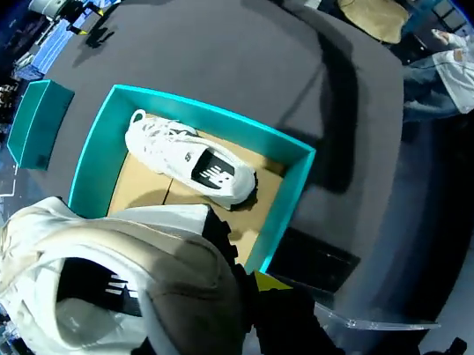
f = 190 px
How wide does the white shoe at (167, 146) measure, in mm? 73
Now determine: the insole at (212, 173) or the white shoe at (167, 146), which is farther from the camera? insole
